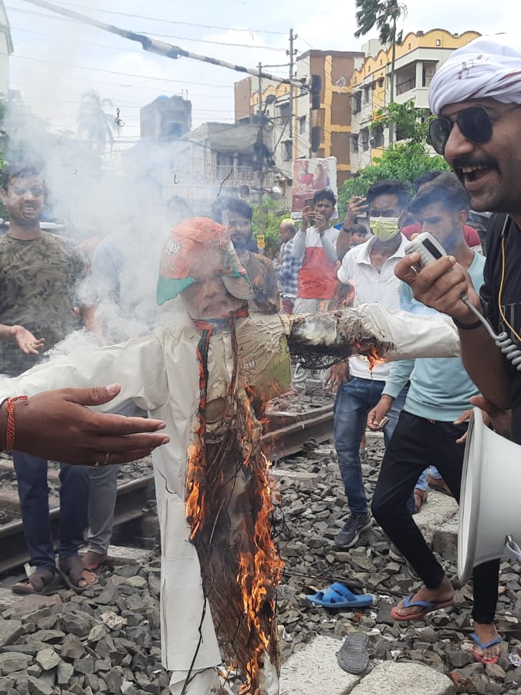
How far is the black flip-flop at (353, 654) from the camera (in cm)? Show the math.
Edge pixels: (353, 632), (353, 674)
Physical span ≈ 22.9 cm
Apparent span = 674 − 632 = 42 px
Focal length ≈ 770 px
Depth = focal length × physical span ÷ apparent span = 770 × 22.9 ÷ 42 = 419.8 cm
